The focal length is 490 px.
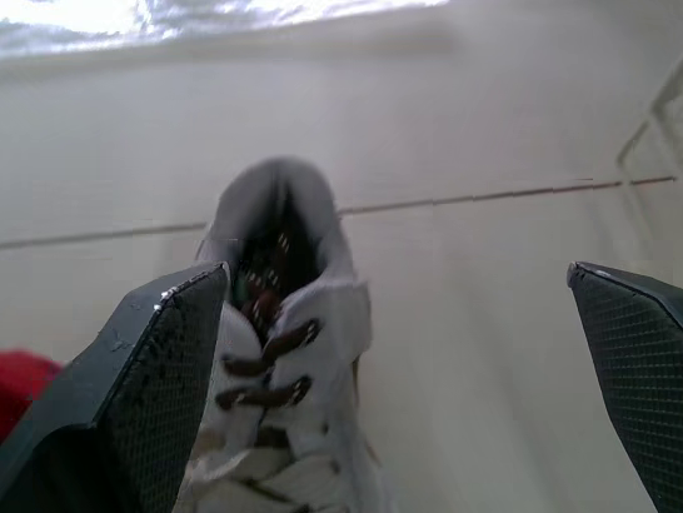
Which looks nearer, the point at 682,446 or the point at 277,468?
the point at 682,446

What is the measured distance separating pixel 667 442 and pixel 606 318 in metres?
0.023

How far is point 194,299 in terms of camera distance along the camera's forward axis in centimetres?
8.4

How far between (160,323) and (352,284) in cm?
8.7

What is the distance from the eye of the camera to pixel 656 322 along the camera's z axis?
72 millimetres

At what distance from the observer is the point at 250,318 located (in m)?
0.165

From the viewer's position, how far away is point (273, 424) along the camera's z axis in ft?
0.490

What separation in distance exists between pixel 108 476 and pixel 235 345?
0.301ft

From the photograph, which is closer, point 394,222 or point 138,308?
point 138,308

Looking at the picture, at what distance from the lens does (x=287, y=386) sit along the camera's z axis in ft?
0.483

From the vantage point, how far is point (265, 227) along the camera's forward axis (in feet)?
0.637

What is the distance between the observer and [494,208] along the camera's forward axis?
0.785 ft

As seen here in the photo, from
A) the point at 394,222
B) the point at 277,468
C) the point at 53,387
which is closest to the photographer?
the point at 53,387

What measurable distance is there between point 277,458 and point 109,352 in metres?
0.099

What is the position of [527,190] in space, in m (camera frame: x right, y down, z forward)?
(0.094, -0.033, 0.246)

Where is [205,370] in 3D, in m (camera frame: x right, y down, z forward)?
(-0.024, 0.020, 0.089)

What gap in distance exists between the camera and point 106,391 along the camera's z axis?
6.0cm

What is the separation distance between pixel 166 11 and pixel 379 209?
7.86 inches

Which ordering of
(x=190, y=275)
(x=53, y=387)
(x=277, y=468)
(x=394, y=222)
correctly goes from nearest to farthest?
1. (x=53, y=387)
2. (x=190, y=275)
3. (x=277, y=468)
4. (x=394, y=222)

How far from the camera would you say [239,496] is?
15.0cm

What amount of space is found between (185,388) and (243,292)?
0.097m

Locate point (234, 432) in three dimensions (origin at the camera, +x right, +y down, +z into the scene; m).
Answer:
(-0.032, 0.052, 0.149)

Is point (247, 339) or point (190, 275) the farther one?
point (247, 339)
